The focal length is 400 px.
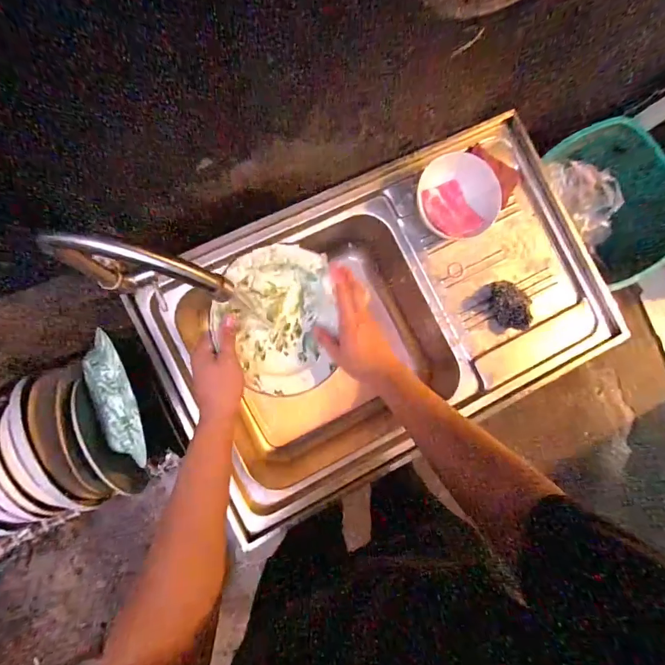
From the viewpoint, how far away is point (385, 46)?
643 millimetres

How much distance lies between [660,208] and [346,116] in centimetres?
96.5

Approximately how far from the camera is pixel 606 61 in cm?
104.1

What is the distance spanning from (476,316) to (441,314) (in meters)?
0.065

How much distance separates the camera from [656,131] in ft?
3.665

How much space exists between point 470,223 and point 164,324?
1.841 feet

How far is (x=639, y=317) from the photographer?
5.353 ft

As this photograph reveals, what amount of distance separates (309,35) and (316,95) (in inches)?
3.11

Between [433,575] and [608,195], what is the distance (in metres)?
1.078

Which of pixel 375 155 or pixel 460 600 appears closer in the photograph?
pixel 460 600

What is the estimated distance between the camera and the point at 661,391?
162.0cm

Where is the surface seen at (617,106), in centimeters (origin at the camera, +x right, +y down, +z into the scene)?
(78.3, -61.9, 109.7)

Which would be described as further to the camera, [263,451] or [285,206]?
[263,451]

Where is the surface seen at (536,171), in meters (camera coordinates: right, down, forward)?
(0.386, -0.304, 0.758)

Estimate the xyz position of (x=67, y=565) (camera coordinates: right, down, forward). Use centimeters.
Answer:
(-94.6, 83.1, 142.7)

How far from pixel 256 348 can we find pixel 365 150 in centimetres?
42.1

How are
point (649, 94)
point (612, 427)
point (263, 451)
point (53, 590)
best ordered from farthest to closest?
point (612, 427), point (53, 590), point (649, 94), point (263, 451)

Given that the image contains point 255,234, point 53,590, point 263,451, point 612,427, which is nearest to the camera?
point 255,234

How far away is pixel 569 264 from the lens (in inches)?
29.85

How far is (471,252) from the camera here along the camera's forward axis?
29.07 inches

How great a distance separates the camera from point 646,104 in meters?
1.065

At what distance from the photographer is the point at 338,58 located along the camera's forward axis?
2.064 feet

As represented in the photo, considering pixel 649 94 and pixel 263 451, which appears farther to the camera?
pixel 649 94
